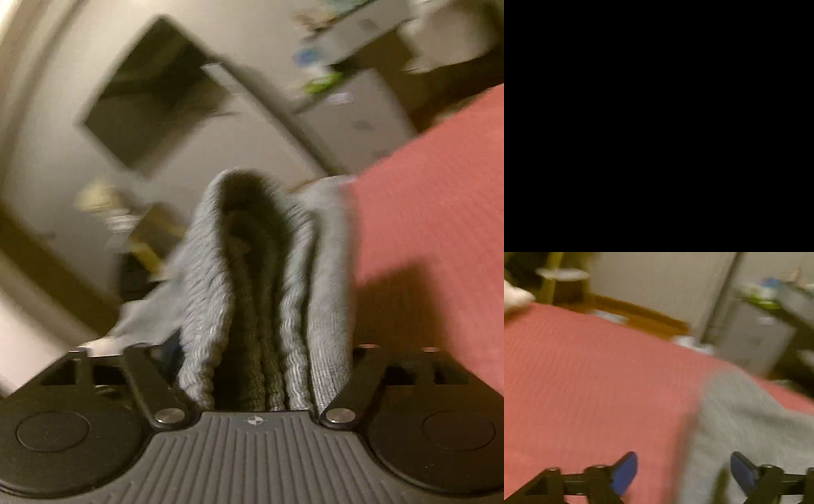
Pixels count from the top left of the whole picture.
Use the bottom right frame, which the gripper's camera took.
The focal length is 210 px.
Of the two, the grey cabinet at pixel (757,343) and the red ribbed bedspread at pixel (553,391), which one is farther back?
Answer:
the grey cabinet
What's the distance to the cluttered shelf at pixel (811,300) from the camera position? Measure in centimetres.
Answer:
about 107.7 cm
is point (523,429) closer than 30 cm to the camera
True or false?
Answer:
true
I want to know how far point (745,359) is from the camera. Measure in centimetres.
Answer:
about 143.4 cm
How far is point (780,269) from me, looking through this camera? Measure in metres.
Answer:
about 1.303 m
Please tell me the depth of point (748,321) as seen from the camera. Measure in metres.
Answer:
about 1.292 m
